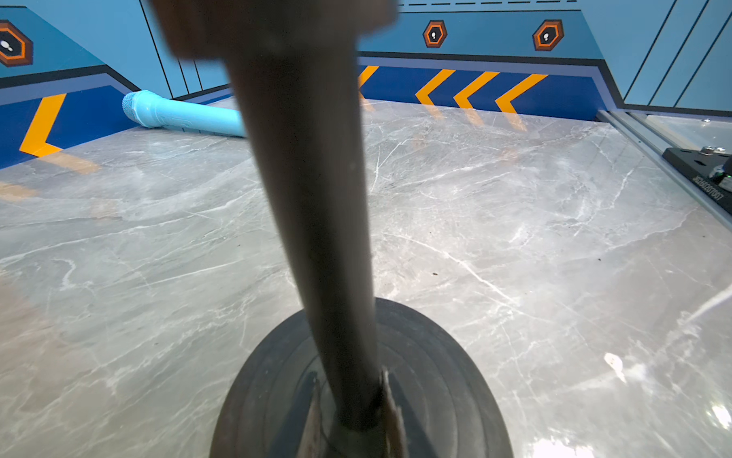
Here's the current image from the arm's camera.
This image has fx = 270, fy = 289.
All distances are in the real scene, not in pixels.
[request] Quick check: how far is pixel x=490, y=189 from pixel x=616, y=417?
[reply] Around 19.6 centimetres, point to point.
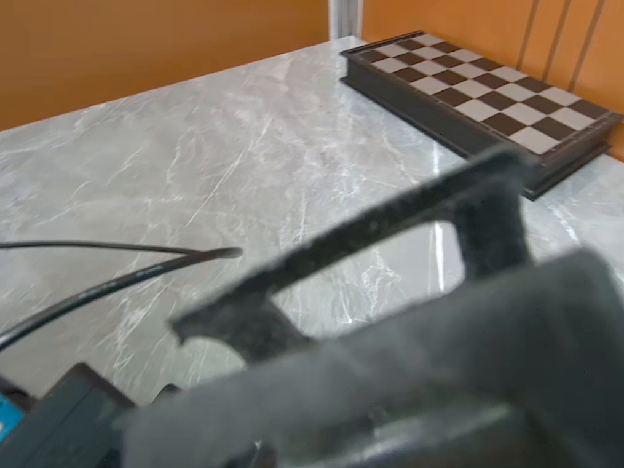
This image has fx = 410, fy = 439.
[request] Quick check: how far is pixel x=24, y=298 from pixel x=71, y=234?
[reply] Around 6.3 centimetres, point to point.
